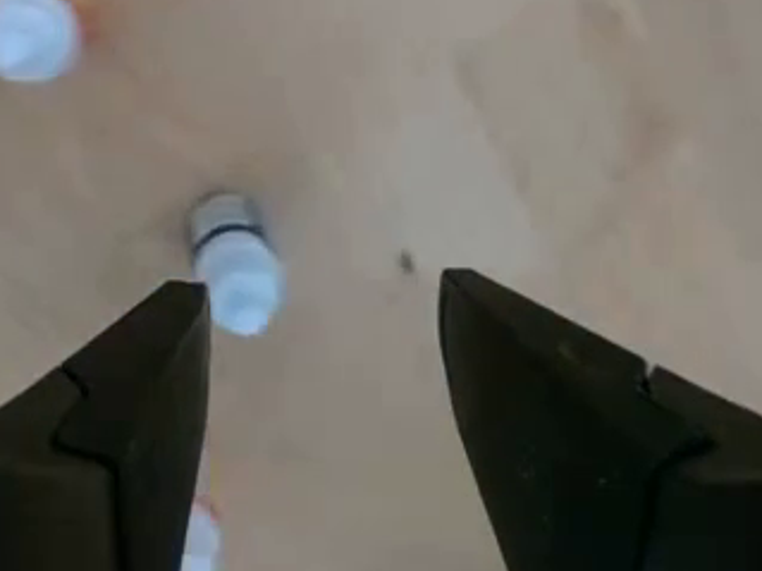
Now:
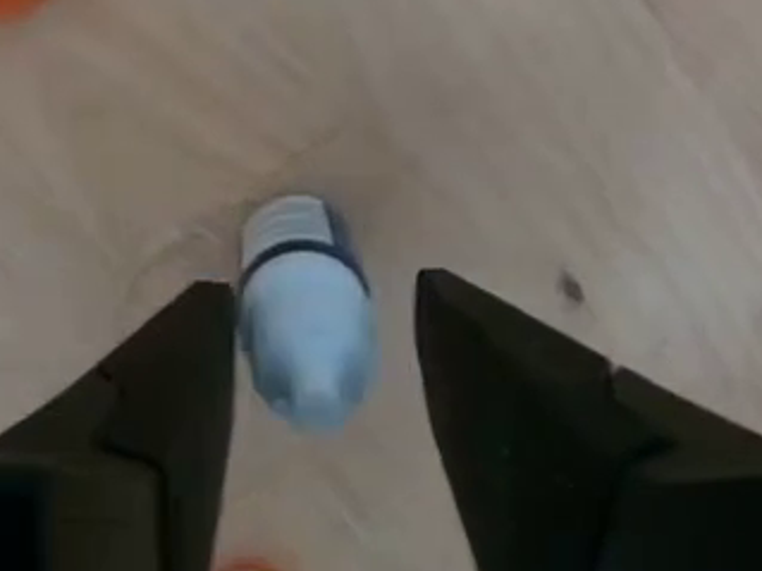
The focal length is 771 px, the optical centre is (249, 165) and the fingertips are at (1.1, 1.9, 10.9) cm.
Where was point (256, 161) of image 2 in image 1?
[208, 166]
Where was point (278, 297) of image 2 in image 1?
[218, 263]
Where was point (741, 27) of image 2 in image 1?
[519, 110]
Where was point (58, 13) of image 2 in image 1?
[91, 61]
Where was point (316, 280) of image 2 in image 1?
[244, 250]
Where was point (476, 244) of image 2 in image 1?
[349, 230]
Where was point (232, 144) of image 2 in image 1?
[193, 156]
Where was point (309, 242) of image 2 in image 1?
[239, 225]
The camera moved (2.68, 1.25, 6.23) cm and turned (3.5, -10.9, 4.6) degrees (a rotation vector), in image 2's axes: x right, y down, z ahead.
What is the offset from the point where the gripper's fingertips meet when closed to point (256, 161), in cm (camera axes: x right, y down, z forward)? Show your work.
Same point in image 1: (208, 166)
Lens distortion: small
Corrected for the turn = (208, 166) rotated by (-3.5, 10.9, -4.6) degrees = (357, 211)
Disparity in x = 357 − 256 = 101 px
Pixels from centre = 357 − 249 = 108 px
Depth = (focal length × move right − pixels from centre × move ahead) ÷ disparity = (771 × 2.68 − 108 × 6.23) ÷ 101 = (2066.28 − 672.84) ÷ 101 = 1393.44 ÷ 101 = 13.8 cm
Right of the camera = (x − centre x) × depth ÷ focal length = (256 − 249) × 13.8 ÷ 771 = 0.1 cm
Down from the camera = (y − centre y) × depth ÷ focal length = (161 − 165) × 13.8 ÷ 771 = -0.1 cm
From the fingertips = (right, down, depth) − fingertips = (0.1, -0.1, 13.8) − (1.1, 1.9, 10.9) = (-1.0, -2.0, 2.9) cm
Would closing now pinch that exact spot? no
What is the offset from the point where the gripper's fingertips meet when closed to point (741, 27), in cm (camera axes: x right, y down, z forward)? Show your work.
Same point in image 1: (519, 110)
Lens distortion: small
Corrected for the turn = (519, 110) rotated by (-3.5, 10.9, -4.6) degrees = (692, 125)
Disparity in y = 125 − 27 = 98 px
Pixels from centre = 125 − 165 = -40 px
Depth = (focal length × move down − pixels from centre × move ahead) ÷ disparity = (771 × 1.25 − (-40) × 6.23) ÷ 98 = (963.75 − (-249.2)) ÷ 98 = 1212.95 ÷ 98 = 12.4 cm
Right of the camera = (x − centre x) × depth ÷ focal length = (741 − 249) × 12.4 ÷ 771 = 7.9 cm
Down from the camera = (y − centre y) × depth ÷ focal length = (27 − 165) × 12.4 ÷ 771 = -2.2 cm
From the fingertips = (right, down, depth) − fingertips = (7.9, -2.2, 12.4) − (1.1, 1.9, 10.9) = (6.8, -4.1, 1.5) cm
Would closing now pinch that exact spot? no
